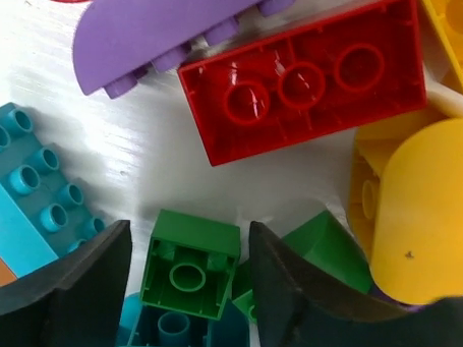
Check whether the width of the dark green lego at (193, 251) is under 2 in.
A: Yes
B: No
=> A
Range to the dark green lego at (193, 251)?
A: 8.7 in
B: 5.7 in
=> B
